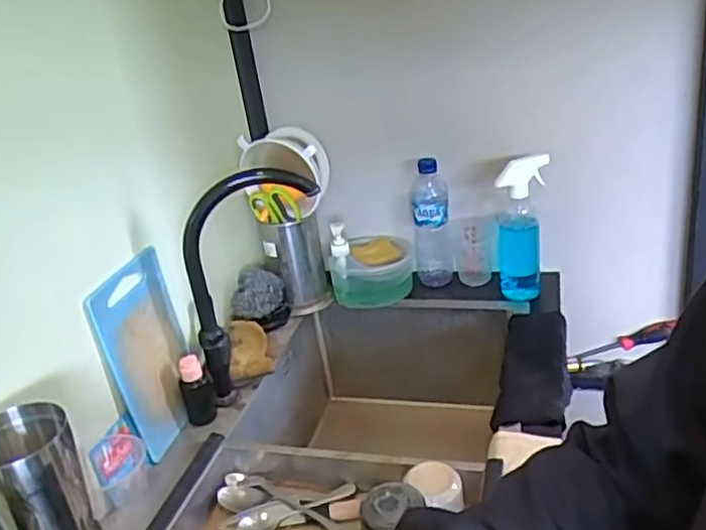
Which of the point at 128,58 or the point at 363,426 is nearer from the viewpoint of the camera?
the point at 128,58

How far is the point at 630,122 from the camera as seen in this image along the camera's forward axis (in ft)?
4.04

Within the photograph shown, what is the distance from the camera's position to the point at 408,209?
51.34 inches

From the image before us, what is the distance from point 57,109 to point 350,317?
22.95 inches

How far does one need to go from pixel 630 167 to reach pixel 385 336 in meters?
0.56

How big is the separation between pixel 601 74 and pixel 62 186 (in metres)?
0.95

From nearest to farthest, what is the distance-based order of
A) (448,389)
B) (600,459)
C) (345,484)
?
(600,459), (345,484), (448,389)

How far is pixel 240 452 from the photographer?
2.970 feet

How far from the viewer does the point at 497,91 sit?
46.83 inches

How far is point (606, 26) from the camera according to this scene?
1.17 m

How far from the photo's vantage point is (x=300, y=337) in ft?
3.87

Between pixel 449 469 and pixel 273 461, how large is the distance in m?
0.24

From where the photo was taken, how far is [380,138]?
115.8 cm

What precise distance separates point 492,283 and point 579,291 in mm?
171

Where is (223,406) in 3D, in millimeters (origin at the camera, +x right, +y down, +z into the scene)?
(-185, 201, 966)

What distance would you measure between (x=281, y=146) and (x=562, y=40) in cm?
52.2

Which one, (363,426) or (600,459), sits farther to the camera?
(363,426)

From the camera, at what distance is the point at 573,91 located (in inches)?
47.41

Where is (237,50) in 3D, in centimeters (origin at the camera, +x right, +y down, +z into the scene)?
(-18.8, -34.9, 110.6)

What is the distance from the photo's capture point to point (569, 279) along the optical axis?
124.0cm

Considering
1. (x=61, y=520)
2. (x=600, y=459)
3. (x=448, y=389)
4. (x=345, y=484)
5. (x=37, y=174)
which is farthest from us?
(x=448, y=389)

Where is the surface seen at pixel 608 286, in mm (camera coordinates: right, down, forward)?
(490, 42, 1286)

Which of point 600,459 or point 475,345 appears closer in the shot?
point 600,459
